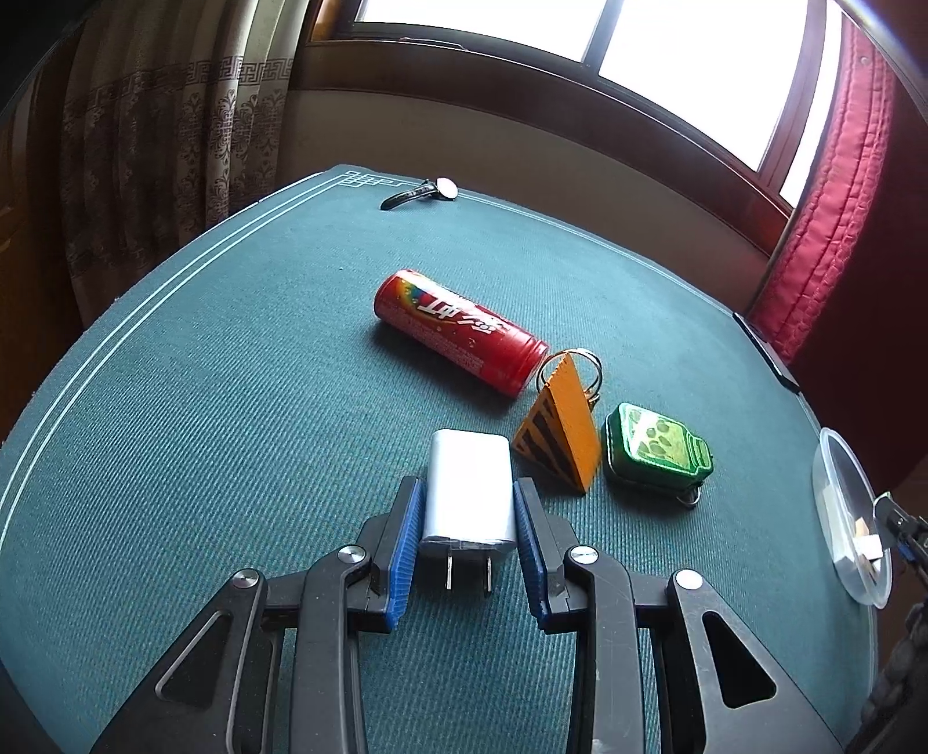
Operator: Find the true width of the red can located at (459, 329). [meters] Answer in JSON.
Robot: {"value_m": 0.031}
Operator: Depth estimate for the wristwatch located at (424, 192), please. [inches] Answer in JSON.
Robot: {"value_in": 13.4}
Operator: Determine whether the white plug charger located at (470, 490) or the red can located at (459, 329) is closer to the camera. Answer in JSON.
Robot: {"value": "white plug charger"}
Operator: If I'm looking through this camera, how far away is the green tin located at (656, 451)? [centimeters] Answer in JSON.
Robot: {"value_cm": 15.3}
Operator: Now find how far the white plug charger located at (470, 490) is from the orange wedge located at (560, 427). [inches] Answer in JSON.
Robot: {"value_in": 1.9}
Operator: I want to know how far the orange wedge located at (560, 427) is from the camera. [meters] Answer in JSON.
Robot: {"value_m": 0.137}
